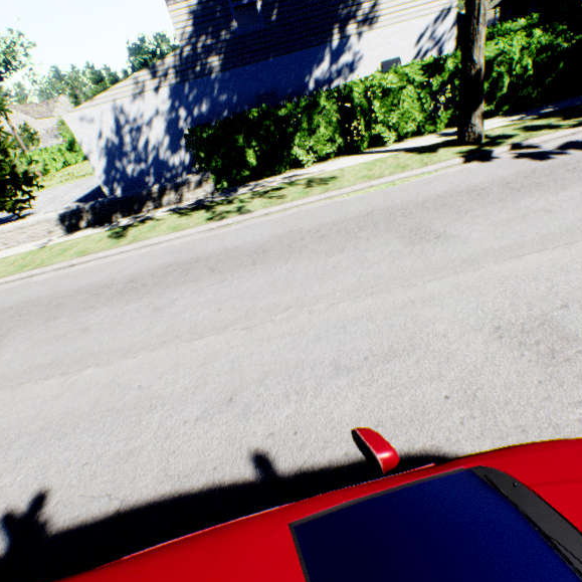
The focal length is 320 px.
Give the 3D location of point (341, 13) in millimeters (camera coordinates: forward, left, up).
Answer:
(11274, -1808, 9992)

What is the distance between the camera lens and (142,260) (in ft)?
24.7

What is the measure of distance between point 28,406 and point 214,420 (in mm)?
2764

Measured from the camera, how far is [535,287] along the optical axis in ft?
13.1

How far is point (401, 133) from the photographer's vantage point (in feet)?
35.0

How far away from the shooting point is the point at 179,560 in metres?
1.08

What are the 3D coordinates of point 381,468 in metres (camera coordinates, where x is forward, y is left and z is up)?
(1.62, -0.44, -0.87)

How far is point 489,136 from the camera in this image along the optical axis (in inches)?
362

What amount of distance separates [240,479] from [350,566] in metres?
2.05

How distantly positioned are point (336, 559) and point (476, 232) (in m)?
5.44

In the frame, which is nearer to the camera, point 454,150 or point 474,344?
point 474,344

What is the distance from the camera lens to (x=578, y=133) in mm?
8115

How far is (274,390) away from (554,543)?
258 cm

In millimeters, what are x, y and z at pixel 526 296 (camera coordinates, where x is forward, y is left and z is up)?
(3900, -2818, -56)

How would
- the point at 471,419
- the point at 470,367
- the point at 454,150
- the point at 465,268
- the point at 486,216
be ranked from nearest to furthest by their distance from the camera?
the point at 471,419, the point at 470,367, the point at 465,268, the point at 486,216, the point at 454,150

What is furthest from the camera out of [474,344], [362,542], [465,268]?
[465,268]

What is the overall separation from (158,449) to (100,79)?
58.6m

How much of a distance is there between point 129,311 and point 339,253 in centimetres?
388

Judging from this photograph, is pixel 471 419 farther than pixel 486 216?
No

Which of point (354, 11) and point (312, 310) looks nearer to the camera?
point (312, 310)

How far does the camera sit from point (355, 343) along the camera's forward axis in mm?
3878

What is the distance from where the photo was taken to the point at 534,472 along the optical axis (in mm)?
1531

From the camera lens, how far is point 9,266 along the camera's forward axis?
357 inches
